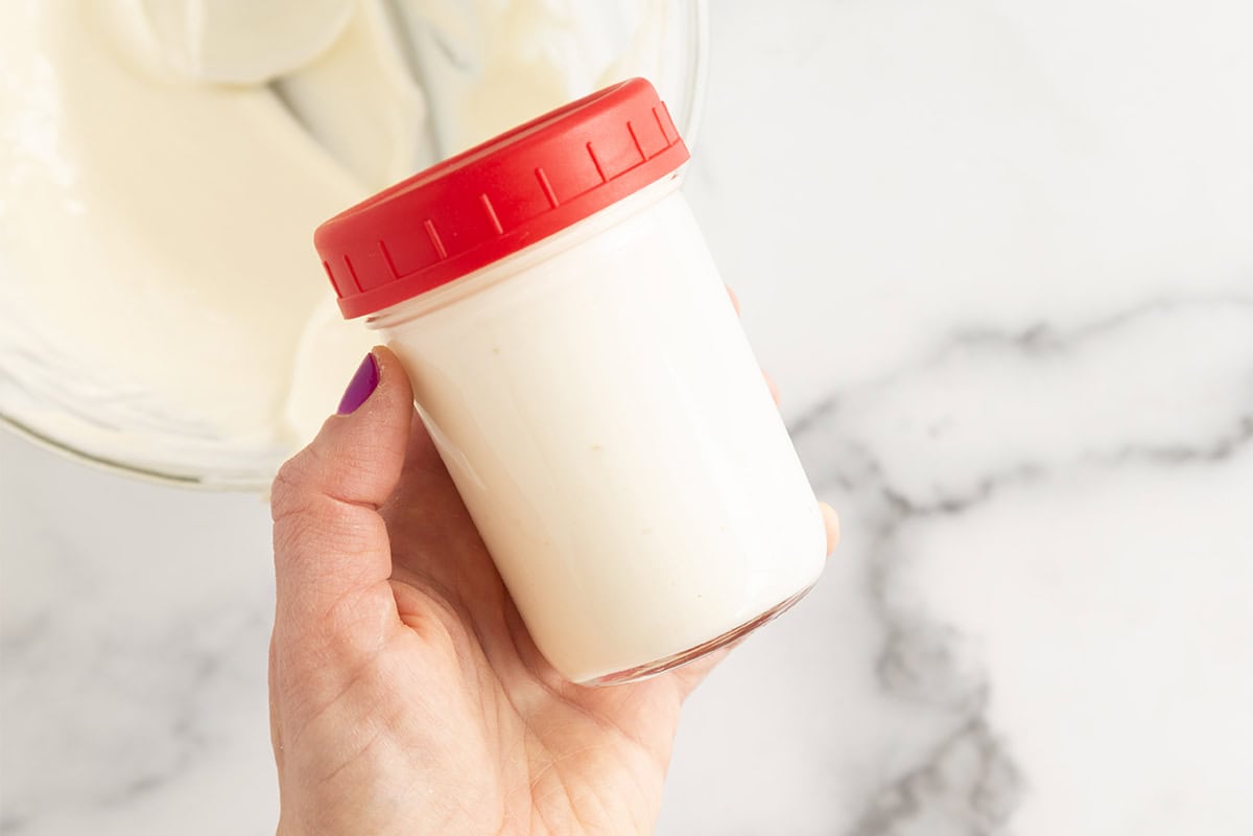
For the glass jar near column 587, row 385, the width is 7.3 centimeters.
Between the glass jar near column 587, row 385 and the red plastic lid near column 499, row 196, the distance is 4.6 centimeters.
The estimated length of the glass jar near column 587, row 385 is 12.4 centimeters.
